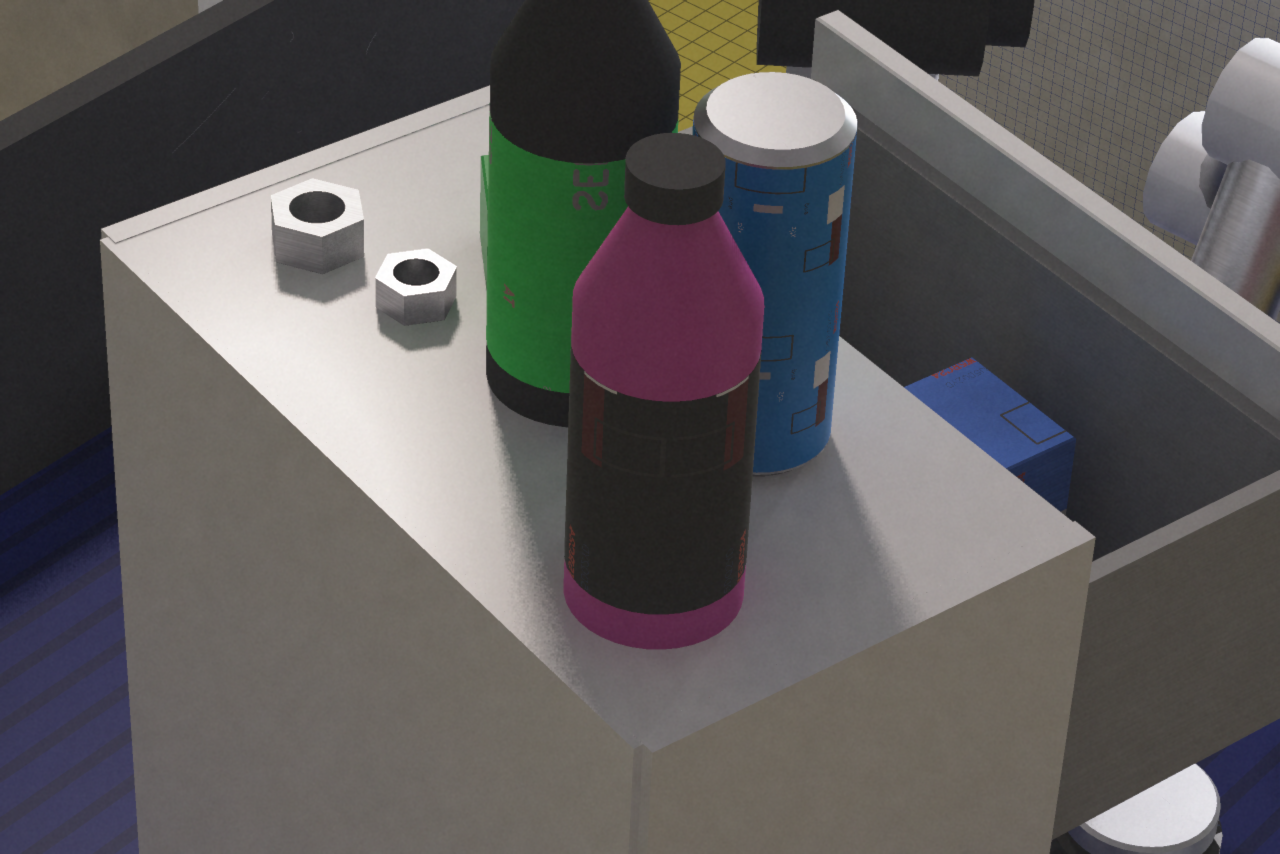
### For this image, determine the depth of the spot at pixel [208, 174].
2.07 m from the camera.

### how far between the spot at pixel [438, 431] and the bottle at [662, 408]
Best guess: 0.16 m.

### Please tell me the depth of the nut at [416, 287] as seen from the camera.
Approximately 1.34 m.

### Camera-to-bottle at [662, 408] range?
1.15 m or so.

### Is it the case that the can at [788, 243] is closer to the camera than the spot at pixel [1203, 783]? Return a boolean.
true

### What's the straight distance from the can at [788, 243] over to the spot at pixel [932, 645]?
0.14 m or so.

### Next, the distance between the spot at pixel [1127, 102] and the spot at pixel [208, 174].
About 0.69 m, straight-line.

